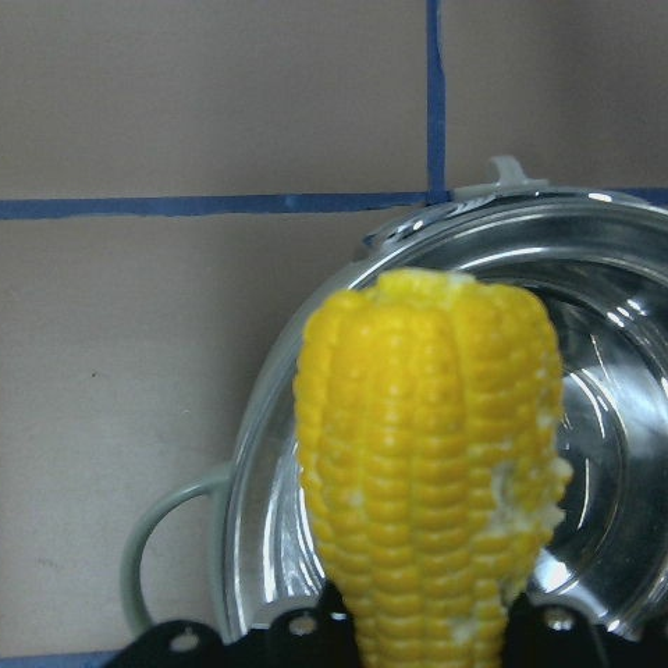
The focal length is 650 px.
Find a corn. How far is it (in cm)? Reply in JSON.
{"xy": [427, 386], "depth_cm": 11.1}
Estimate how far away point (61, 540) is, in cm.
34.1
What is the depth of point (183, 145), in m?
0.337
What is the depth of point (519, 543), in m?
0.120
